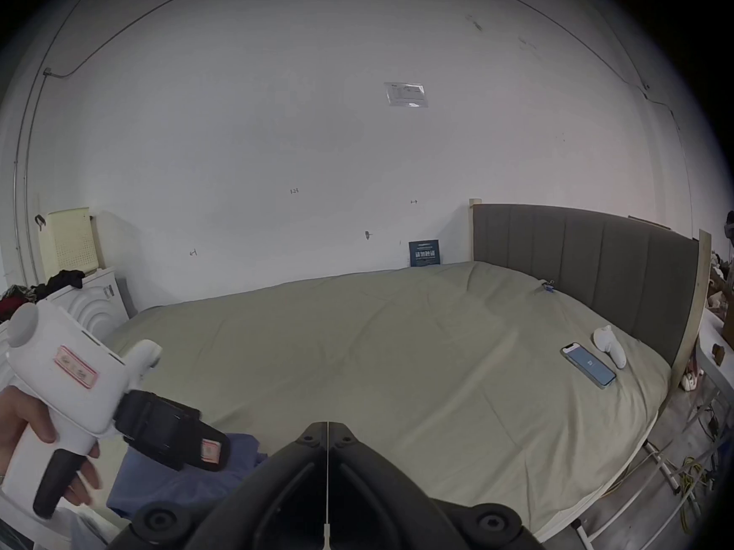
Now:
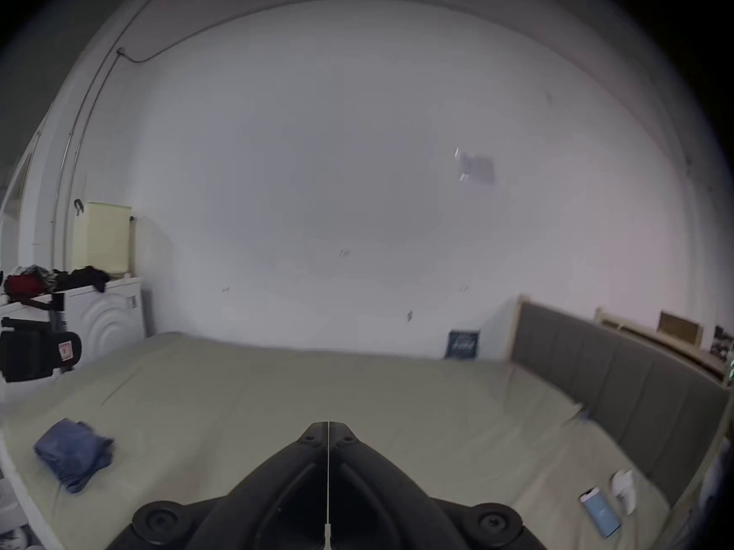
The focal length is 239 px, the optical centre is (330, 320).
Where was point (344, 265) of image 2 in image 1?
[295, 202]
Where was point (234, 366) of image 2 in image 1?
[213, 312]
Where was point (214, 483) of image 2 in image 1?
[205, 390]
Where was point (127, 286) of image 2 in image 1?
[101, 277]
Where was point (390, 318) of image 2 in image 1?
[349, 240]
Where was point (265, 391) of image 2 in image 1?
[243, 320]
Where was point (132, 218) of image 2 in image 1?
[91, 217]
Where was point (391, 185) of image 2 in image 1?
[326, 122]
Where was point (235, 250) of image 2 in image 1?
[194, 214]
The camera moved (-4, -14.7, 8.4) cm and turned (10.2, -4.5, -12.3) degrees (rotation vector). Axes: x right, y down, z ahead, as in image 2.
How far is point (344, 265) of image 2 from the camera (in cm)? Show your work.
Match in image 1: (295, 202)
Lens distortion: too large to triangulate
Depth by eye: about 112.6 cm
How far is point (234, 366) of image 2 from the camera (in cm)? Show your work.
Match in image 1: (213, 312)
Lens distortion: too large to triangulate
Depth by eye: about 92.2 cm
